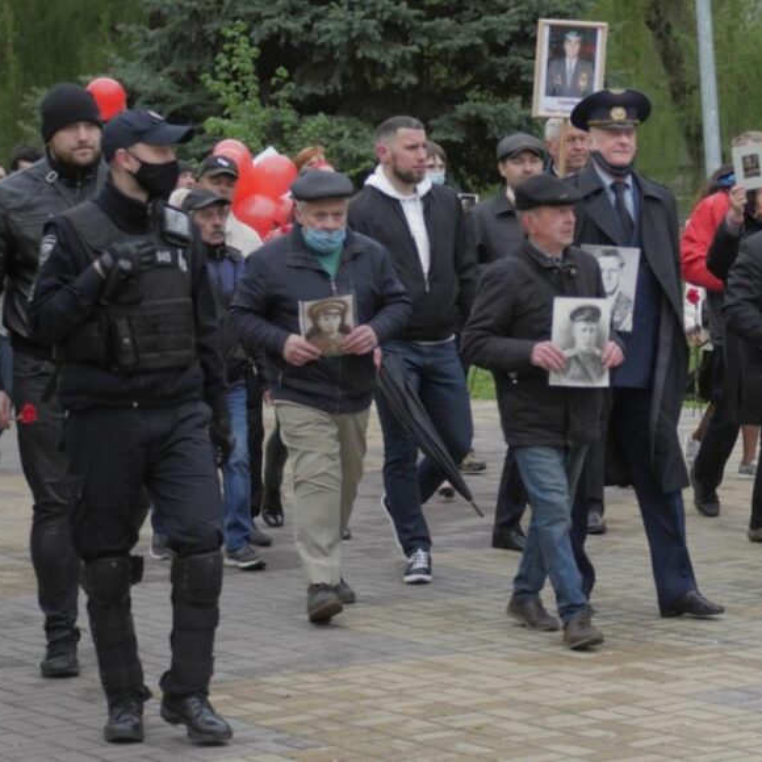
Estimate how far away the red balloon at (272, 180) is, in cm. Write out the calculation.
Edge pixels: (277, 154), (277, 201)
Real span ≈ 29.1 cm
Span in the image = 201 − 154 = 47 px
Focal length ≈ 2230 px
Depth = focal length × real span ÷ span in the image = 2230 × 29.1 ÷ 47 = 1380.7 cm
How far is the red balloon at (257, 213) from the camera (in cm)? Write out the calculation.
Edge pixels: (233, 210), (287, 210)
Real span ≈ 32.2 cm
Span in the image = 287 − 233 = 54 px
Depth = focal length × real span ÷ span in the image = 2230 × 32.2 ÷ 54 = 1329.7 cm
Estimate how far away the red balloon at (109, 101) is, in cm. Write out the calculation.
Edge pixels: (96, 77), (116, 116)
Real span ≈ 23.0 cm
Span in the image = √((116 − 96)² + (116 − 77)²) = 44 px
Depth = focal length × real span ÷ span in the image = 2230 × 23.0 ÷ 44 = 1165.7 cm
